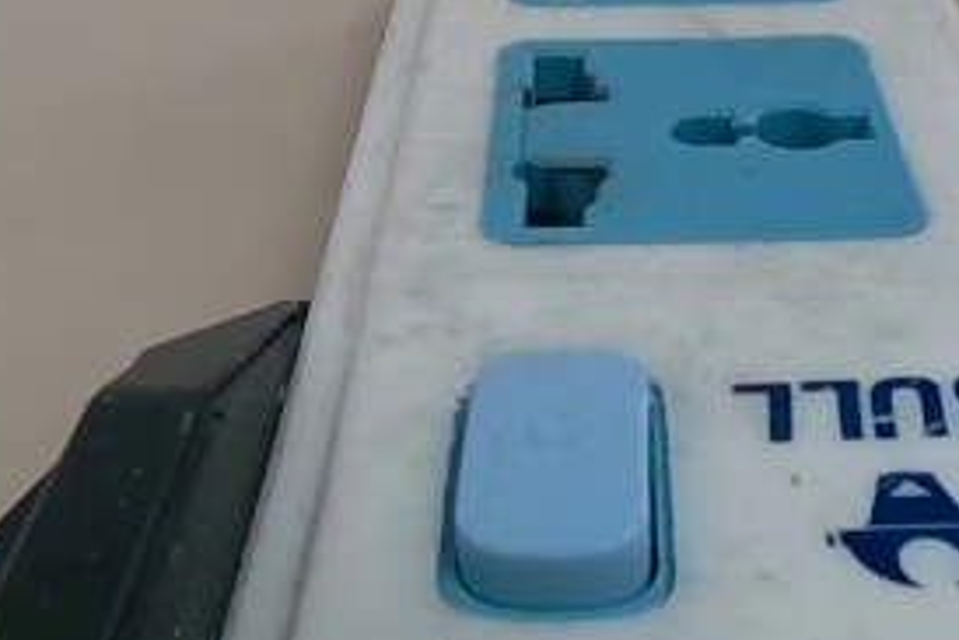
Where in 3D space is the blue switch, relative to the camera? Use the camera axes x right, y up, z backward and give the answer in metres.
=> -0.001, -0.015, -0.071
